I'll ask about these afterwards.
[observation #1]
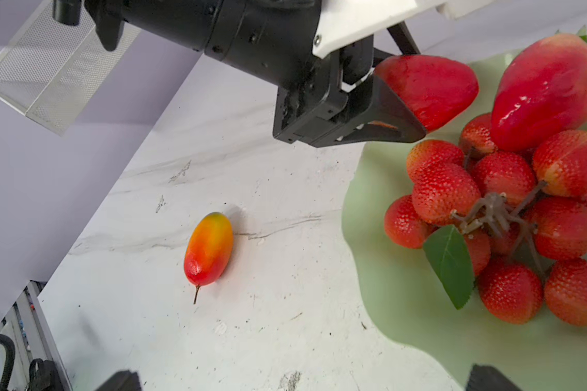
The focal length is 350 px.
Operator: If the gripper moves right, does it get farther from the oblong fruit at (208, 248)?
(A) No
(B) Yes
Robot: B
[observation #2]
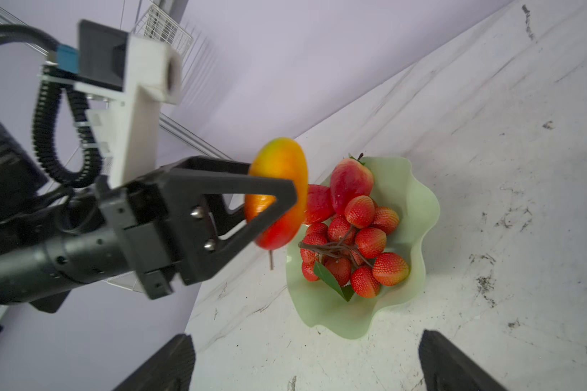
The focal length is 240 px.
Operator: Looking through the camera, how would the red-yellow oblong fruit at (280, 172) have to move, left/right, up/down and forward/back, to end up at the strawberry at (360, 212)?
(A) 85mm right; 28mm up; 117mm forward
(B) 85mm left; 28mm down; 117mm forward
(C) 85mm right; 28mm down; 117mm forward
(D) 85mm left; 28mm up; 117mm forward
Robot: C
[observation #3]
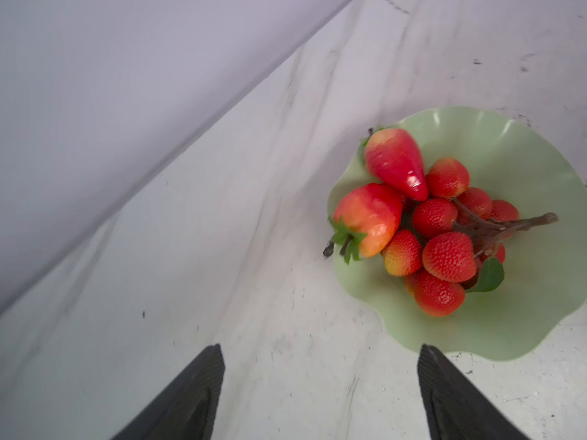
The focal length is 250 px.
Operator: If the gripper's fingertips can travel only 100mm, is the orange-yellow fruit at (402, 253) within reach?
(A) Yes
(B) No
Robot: B
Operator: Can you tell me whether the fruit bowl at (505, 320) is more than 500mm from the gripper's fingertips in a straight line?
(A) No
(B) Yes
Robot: A
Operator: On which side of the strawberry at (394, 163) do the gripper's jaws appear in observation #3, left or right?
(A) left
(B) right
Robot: A
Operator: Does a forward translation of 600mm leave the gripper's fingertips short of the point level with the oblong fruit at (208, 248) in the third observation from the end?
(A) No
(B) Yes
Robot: A
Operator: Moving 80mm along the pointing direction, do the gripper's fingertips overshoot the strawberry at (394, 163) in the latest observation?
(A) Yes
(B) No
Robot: B
